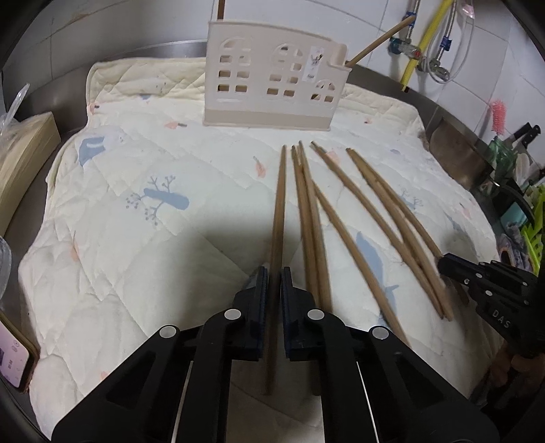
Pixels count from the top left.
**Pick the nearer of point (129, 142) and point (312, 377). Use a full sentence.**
Of point (312, 377) and point (129, 142), the one nearer the lens is point (312, 377).

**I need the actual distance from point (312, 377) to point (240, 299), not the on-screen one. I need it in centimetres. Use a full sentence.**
Taking depth into account, point (312, 377) and point (240, 299) are 6.6cm apart.

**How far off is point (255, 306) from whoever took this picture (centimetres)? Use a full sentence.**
The z-distance from the camera to point (255, 306) is 8.6cm.

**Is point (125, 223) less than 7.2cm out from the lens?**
no

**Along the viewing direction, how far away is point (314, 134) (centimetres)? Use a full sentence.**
Along the camera's viewing axis, point (314, 134) is 28.1cm out.

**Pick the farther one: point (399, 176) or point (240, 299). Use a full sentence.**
Comparing point (399, 176) with point (240, 299), the object at greater depth is point (399, 176).

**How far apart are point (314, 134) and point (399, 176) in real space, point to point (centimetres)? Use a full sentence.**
As the crow flies, point (314, 134) to point (399, 176) is 13.7cm.

